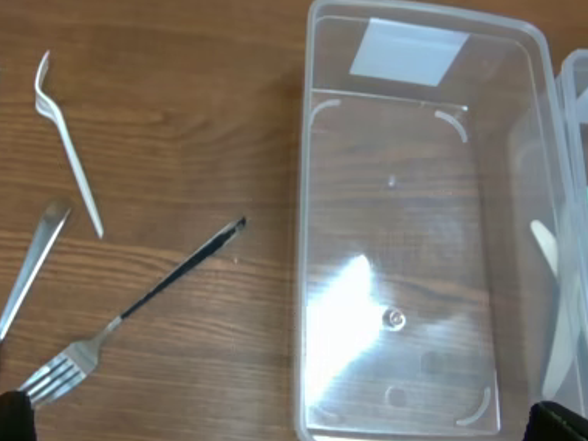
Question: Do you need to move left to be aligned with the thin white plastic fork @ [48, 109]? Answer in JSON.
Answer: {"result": true}

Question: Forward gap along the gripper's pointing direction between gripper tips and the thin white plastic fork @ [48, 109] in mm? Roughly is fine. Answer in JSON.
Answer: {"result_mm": 345}

